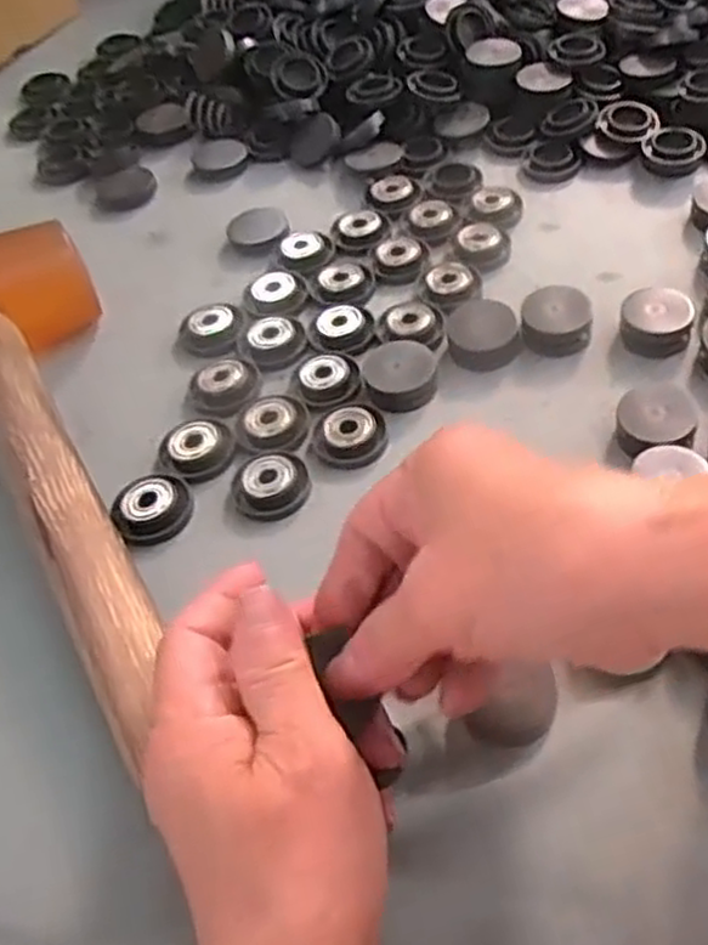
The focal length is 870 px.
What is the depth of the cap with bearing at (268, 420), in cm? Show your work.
Opposite edges: (236, 424), (309, 423)
Real span ≈ 3.2 cm
Span in the image = √((309 - 236)² + (424 - 423)²) = 73 px
Distance from the camera = focal length · real span / span in the image = 870 · 3.2 / 73 = 38.1 cm
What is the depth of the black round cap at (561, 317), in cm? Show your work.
Opposite edges: (520, 320), (592, 320)
Real span ≈ 3.4 cm
Span in the image = 592 - 520 = 72 px
Distance from the camera = focal length · real span / span in the image = 870 · 3.4 / 72 = 41.1 cm
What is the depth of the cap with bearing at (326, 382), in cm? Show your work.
Opposite edges: (292, 382), (361, 382)
Real span ≈ 3.1 cm
Span in the image = 361 - 292 = 69 px
Distance from the camera = focal length · real span / span in the image = 870 · 3.1 / 69 = 39.1 cm
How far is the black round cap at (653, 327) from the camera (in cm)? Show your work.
Opposite edges: (619, 320), (694, 320)
Real span ≈ 3.5 cm
Span in the image = 694 - 619 = 75 px
Distance from the camera = focal length · real span / span in the image = 870 · 3.5 / 75 = 40.6 cm
